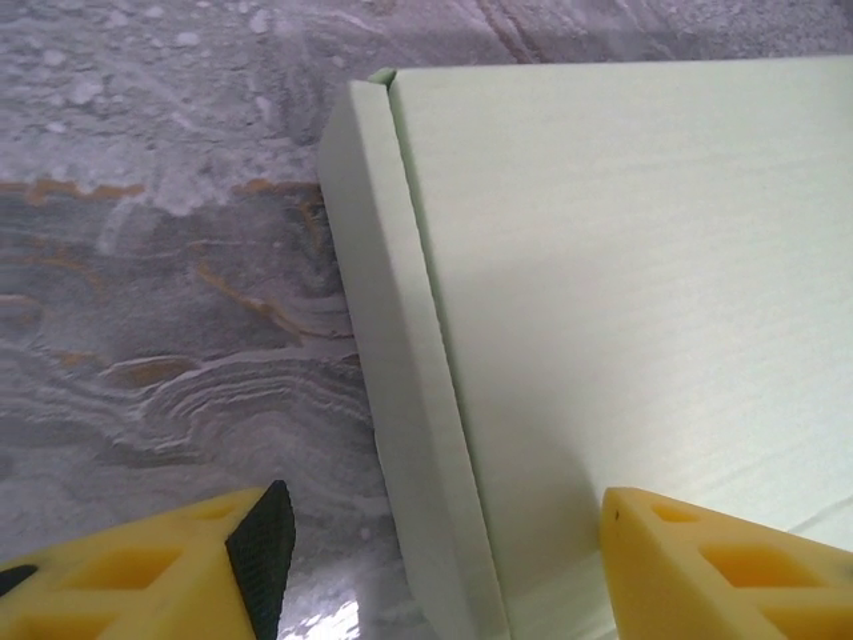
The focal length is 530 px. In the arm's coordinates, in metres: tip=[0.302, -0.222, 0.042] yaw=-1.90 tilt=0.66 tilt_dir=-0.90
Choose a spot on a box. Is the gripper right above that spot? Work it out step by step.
Box: at (627, 267)
Spot straight below the gripper: (440, 517)
Offset right in the picture ≈ 0.033 m
Offset up in the picture ≈ 0.045 m
Picture right, in the arm's axes = (cos(yaw), sin(yaw)) = (cos(-1.90), sin(-1.90)) = (-0.323, -0.946)
Picture up, in the arm's axes = (-sin(yaw), cos(yaw)) = (0.946, -0.323)
Move = offset right × picture right + offset up × picture up = 0.033 × (-0.323, -0.946) + 0.045 × (0.946, -0.323) = (0.032, -0.046) m
Target = tip + move = (0.302, -0.222) + (0.032, -0.046) = (0.334, -0.268) m
Length of the move = √(0.032² + (-0.046)²) = 0.056 m
Lined up (within 0.02 m)? 0.056 ≥ 0.02, so no
